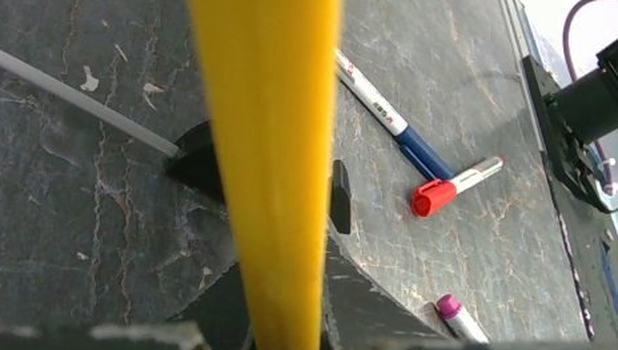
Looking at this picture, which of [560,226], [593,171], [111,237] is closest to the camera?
[111,237]

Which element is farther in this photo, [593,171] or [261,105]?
[593,171]

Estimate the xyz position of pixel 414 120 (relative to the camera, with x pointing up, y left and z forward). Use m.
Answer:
(0.035, -0.067, 0.366)

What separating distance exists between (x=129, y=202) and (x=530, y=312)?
26.2 cm

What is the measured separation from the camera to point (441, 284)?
292 mm

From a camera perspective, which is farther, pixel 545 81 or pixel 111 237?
pixel 545 81

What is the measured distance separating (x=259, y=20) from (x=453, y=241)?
300 mm

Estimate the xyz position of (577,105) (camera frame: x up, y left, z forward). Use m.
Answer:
(0.069, -0.266, 0.570)

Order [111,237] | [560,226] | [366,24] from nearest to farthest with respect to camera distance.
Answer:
1. [111,237]
2. [366,24]
3. [560,226]

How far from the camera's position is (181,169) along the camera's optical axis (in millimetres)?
195

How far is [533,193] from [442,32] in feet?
0.516

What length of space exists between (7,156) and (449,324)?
7.96 inches

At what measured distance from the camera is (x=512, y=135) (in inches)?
19.28

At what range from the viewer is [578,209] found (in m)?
0.518

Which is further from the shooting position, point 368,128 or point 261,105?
point 368,128

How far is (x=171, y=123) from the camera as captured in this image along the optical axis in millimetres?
213

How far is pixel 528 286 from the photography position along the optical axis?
1.192ft

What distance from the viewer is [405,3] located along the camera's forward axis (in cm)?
46.8

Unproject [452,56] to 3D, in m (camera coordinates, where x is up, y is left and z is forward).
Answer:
(0.100, -0.120, 0.481)

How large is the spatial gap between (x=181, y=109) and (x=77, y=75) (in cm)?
4.1

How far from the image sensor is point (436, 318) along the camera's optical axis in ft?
0.896

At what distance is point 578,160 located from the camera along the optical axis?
21.70 inches

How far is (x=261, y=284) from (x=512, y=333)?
29.6cm
